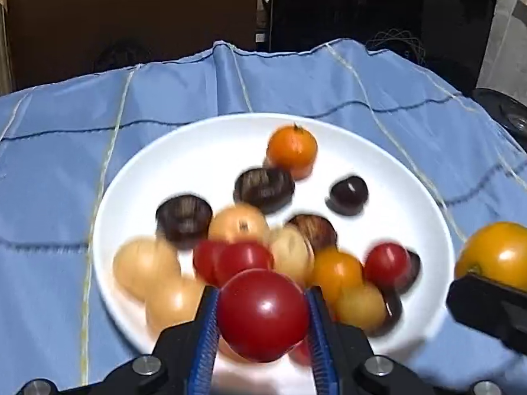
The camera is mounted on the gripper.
Query: Is the width of the red tomato located at x=264, y=314 above 1 cm? Answer yes or no.
Result: Yes
Query: How far does the red tomato located at x=264, y=314 sit from the white oval plate located at x=172, y=156, in centimetres? Tell me briefly.
Result: Estimated: 22.3 cm.
